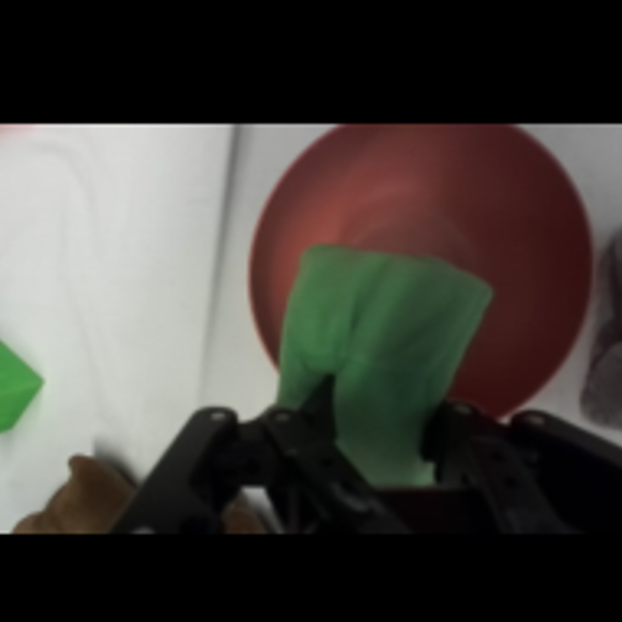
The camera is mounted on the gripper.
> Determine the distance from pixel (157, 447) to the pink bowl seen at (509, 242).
The estimated distance from the pink bowl seen at (509, 242) to pixel (157, 447) is 28.3cm.
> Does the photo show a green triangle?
Yes
